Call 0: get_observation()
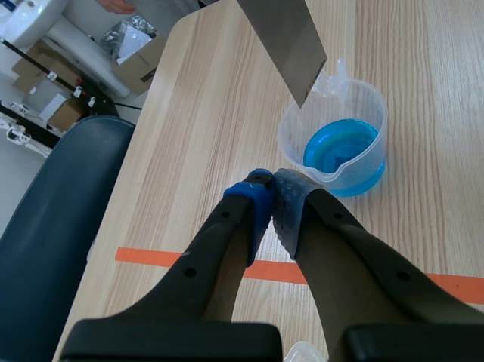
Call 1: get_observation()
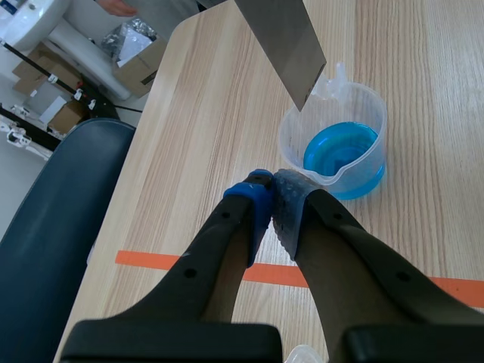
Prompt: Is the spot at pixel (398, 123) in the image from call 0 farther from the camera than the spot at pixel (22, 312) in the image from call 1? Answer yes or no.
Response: No.

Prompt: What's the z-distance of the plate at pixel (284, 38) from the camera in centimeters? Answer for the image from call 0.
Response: Around 16.2 cm.

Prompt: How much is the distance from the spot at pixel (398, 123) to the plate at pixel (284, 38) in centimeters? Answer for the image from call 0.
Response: Around 21.1 cm.

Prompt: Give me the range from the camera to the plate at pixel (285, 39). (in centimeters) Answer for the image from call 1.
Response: Around 16.2 cm.

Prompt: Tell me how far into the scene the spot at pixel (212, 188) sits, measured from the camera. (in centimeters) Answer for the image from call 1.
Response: Around 41.0 cm.

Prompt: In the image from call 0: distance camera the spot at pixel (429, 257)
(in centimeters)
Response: Around 25.0 cm.

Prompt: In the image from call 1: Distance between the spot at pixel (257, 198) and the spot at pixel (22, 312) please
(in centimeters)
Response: Around 53.9 cm.

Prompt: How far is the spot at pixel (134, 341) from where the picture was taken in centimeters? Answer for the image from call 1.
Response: Around 4.4 cm.

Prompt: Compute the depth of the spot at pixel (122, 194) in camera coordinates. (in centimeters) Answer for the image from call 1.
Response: Around 50.6 cm.

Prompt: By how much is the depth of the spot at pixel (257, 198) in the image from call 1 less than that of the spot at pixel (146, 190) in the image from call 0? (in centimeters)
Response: 36.4 cm.

